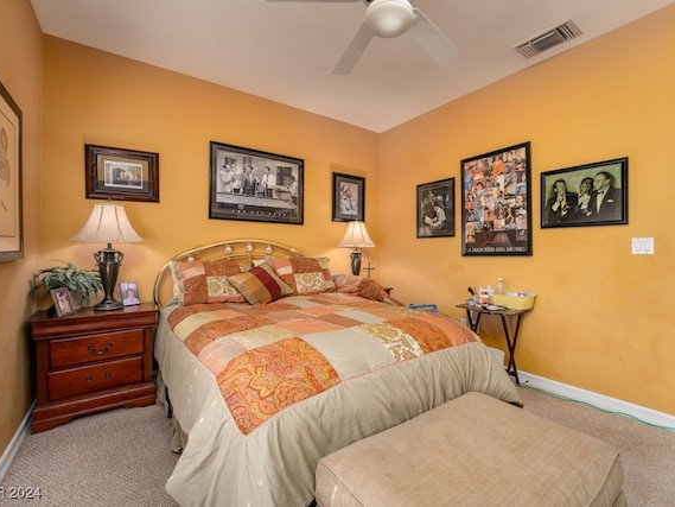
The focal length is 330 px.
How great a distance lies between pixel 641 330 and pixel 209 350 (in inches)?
111

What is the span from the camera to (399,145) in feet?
14.0

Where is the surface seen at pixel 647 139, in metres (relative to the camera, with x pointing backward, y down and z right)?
(-2.19, -0.80, 2.17)

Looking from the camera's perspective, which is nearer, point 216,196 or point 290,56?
point 290,56

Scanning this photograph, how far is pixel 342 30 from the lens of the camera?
96.4 inches

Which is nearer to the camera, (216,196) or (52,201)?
(52,201)

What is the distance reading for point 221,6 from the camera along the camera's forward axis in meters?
2.27

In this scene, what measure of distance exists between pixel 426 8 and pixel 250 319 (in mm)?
2350

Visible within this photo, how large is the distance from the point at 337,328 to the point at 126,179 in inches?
93.5

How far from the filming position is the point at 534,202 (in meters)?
2.80

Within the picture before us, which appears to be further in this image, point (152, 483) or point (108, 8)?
point (108, 8)

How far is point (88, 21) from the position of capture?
8.19ft

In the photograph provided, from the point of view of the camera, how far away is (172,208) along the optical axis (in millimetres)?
3130

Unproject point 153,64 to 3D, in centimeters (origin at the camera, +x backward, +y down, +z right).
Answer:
(-303, -169, -164)

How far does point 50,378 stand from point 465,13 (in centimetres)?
368

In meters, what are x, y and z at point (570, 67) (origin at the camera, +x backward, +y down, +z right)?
(-2.59, -1.52, 1.91)

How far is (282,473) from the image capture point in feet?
3.68

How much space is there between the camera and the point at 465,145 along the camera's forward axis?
3390 mm

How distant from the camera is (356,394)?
1.35m

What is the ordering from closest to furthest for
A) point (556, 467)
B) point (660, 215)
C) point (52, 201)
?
point (556, 467) → point (660, 215) → point (52, 201)

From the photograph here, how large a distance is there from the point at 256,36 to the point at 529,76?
7.75 feet

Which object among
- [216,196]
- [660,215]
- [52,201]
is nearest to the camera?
[660,215]

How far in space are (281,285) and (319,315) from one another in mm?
866
